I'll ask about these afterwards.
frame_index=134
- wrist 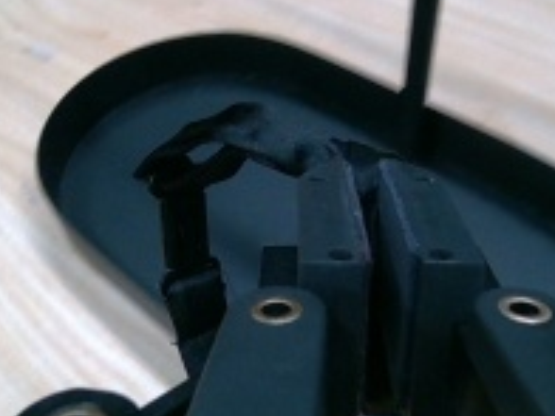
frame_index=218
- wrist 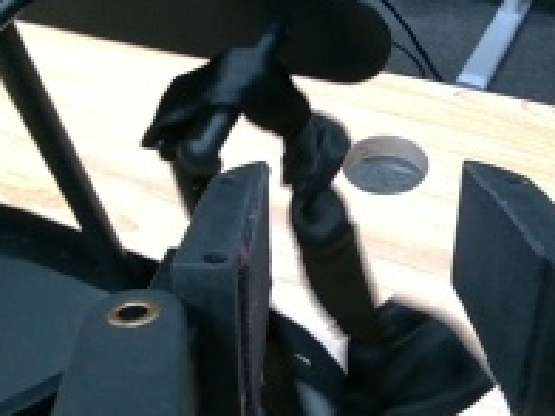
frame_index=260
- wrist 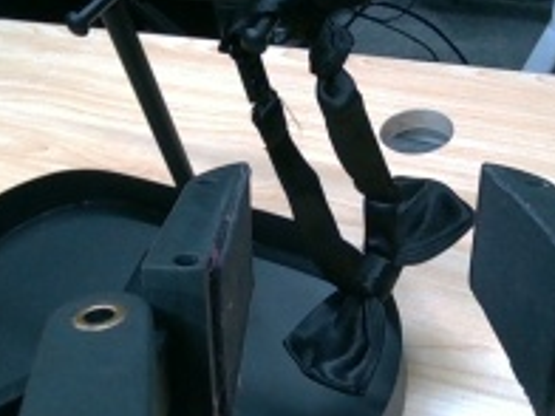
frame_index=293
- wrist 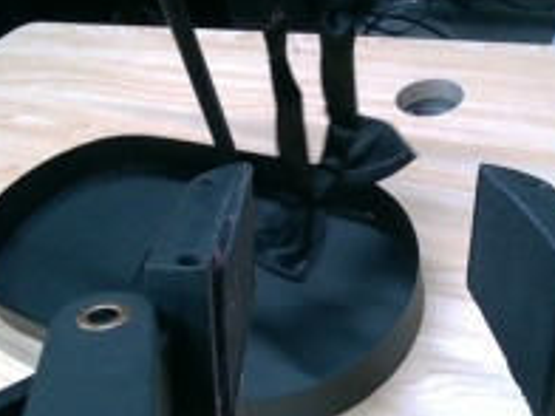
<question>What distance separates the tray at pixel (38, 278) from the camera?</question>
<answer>39.8 cm</answer>
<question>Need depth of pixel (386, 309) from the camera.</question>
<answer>31.4 cm</answer>
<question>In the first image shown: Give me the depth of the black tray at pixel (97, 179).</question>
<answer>31.0 cm</answer>
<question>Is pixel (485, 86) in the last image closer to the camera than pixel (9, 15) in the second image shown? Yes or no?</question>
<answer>no</answer>
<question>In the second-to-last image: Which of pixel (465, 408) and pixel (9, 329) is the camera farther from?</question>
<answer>pixel (9, 329)</answer>
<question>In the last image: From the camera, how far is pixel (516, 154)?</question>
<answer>37.9 cm</answer>
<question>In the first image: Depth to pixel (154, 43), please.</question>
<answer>33.5 cm</answer>
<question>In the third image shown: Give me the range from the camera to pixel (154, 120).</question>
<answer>30.3 cm</answer>
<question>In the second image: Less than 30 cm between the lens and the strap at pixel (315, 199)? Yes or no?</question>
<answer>yes</answer>
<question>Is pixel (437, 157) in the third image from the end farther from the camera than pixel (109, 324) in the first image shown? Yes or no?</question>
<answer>yes</answer>
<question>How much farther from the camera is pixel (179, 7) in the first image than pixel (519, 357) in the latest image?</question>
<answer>33.4 cm</answer>
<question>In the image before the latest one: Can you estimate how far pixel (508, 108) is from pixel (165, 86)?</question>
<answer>28.1 cm</answer>
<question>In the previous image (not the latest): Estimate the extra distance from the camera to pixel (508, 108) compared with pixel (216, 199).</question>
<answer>32.0 cm</answer>
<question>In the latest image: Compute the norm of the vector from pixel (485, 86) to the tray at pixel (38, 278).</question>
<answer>33.5 cm</answer>
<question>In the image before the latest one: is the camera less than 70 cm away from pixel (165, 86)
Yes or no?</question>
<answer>yes</answer>
